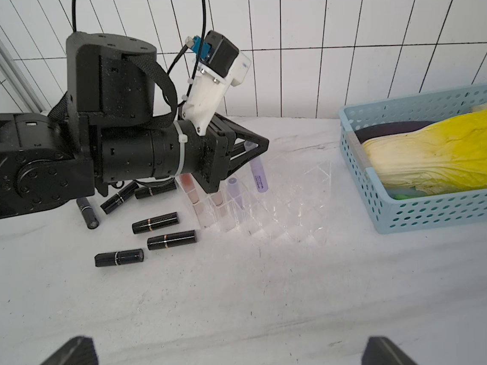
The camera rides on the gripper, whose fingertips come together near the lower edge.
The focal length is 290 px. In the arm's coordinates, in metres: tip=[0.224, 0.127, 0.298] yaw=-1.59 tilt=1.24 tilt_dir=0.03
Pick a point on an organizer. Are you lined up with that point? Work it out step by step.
Organizer: at (460, 205)
Spot straight below the gripper: below the image
Gap right in the image ≈ 0.279 m
Gap up in the image ≈ 0.224 m
Image right, in the arm's axes = (cos(yaw), sin(yaw)) = (cos(-1.59), sin(-1.59)) = (-0.019, -1.000)
Image up, in the arm's axes = (-sin(yaw), cos(yaw)) = (1.000, -0.019)
Move = gap right × image right + gap up × image up = 0.279 × (-0.019, -1.000) + 0.224 × (1.000, -0.019) = (0.219, -0.283) m
Target = tip + move = (0.224, 0.127) + (0.219, -0.283) = (0.443, -0.156) m
Distance to move = √(0.219² + (-0.283)²) = 0.358 m
Lined up (within 0.02 m)? 0.358 ≥ 0.02, so no
